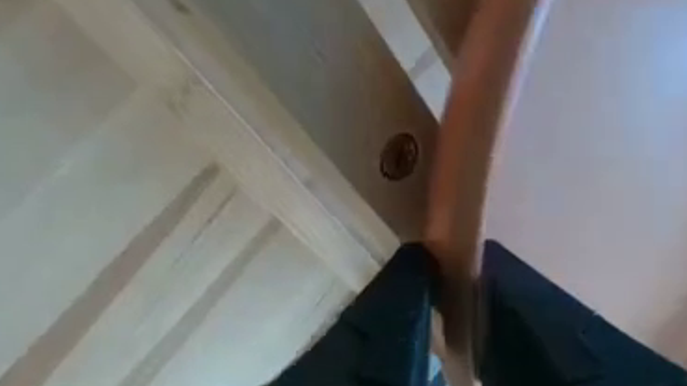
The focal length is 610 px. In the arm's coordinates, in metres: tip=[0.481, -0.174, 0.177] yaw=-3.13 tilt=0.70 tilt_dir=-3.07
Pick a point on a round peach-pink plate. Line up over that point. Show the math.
Round peach-pink plate: at (684, 73)
Spot straight below the gripper: (135, 101)
Offset right in the picture ≈ 0.091 m
Offset up in the picture ≈ 0.025 m
Picture right, in the arm's axes = (cos(yaw), sin(yaw)) = (cos(-3.13), sin(-3.13)) = (-1.000, -0.012)
Picture up, in the arm's axes = (-sin(yaw), cos(yaw)) = (0.012, -1.000)
Move = offset right × picture right + offset up × picture up = 0.091 × (-1.000, -0.012) + 0.025 × (0.012, -1.000) = (-0.091, -0.026) m
New position = tip + move = (0.481, -0.174) + (-0.091, -0.026) = (0.390, -0.200) m
Length of the move = √((-0.091)² + (-0.026)²) = 0.095 m
Lined up before the move (within 0.02 m)? 0.095 ≥ 0.02, so no
